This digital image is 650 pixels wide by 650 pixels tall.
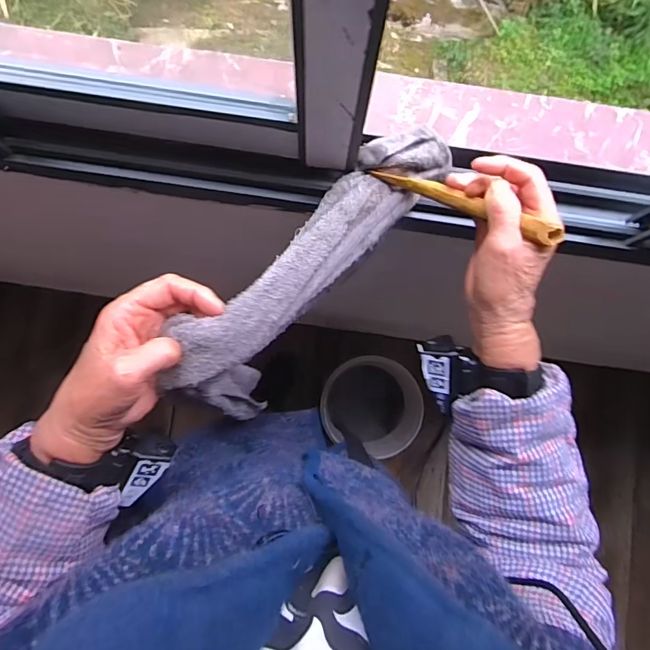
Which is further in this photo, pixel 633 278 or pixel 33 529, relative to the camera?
pixel 633 278

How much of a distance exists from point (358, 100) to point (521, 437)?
27.8 cm

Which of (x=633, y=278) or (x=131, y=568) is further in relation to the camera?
(x=633, y=278)

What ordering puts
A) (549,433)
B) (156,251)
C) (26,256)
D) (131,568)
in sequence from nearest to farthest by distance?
(131,568) → (549,433) → (26,256) → (156,251)

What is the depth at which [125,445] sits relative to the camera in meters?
0.350

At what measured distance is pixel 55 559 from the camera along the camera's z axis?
31.5cm

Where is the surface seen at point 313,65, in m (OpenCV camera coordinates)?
(-0.007, -0.168, 0.292)

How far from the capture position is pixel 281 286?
349 mm

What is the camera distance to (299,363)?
1451mm

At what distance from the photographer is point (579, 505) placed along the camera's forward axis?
0.362m

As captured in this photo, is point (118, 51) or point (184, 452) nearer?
point (118, 51)

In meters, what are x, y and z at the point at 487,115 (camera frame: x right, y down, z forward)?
(0.168, -0.217, 0.467)

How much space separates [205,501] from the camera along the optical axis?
0.283 metres

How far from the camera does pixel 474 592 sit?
26.8 centimetres

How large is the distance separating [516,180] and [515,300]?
3.48 inches

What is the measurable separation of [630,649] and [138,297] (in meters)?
1.757

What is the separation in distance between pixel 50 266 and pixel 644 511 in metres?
2.126

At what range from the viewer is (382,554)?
0.796ft

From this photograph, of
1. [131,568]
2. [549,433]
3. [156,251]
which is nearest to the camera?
[131,568]

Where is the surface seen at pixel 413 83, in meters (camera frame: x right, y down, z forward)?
(0.092, -0.249, 0.466)

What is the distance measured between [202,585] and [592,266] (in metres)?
1.536

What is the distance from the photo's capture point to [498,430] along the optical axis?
0.351 metres

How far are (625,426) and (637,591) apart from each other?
1.550 feet
